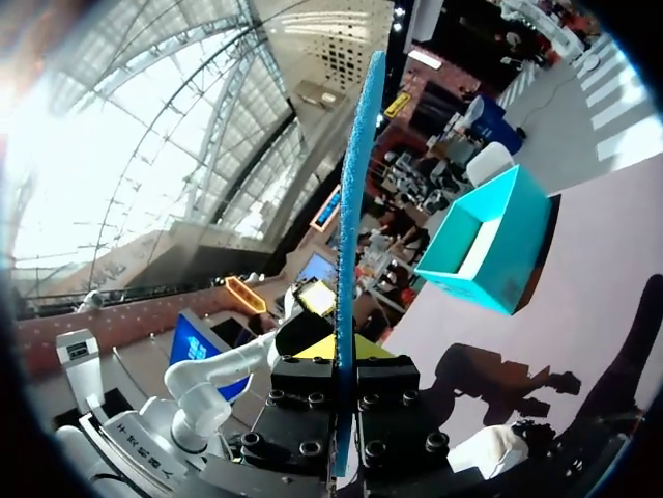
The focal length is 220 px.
Question: Next: the point at (x=289, y=242) or the point at (x=342, y=378), which is closer to the camera?
A. the point at (x=289, y=242)
B. the point at (x=342, y=378)
Answer: B

Question: Work out how far the point at (x=432, y=358) is from the camera's viewpoint.
A. 52 centimeters
B. 26 centimeters
C. 13 centimeters
Answer: A

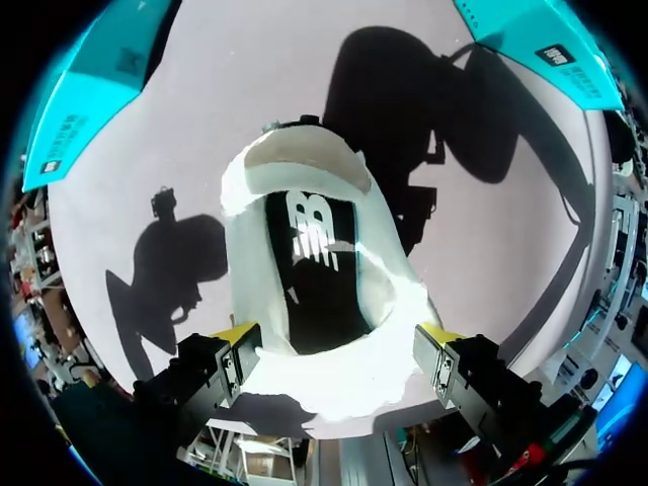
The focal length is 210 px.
Question: Next: the point at (x=284, y=425) or the point at (x=462, y=266), which is closer to the camera?
A. the point at (x=462, y=266)
B. the point at (x=284, y=425)
Answer: A

Question: Work out how far the point at (x=504, y=264) is from the camera's viewpoint.
A. 21 centimeters
B. 12 centimeters
C. 35 centimeters
Answer: A

